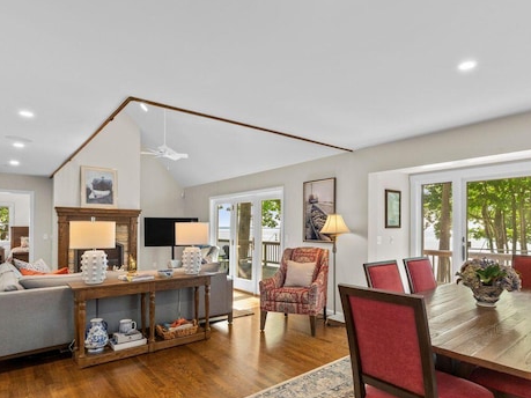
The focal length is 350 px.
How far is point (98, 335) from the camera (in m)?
3.217
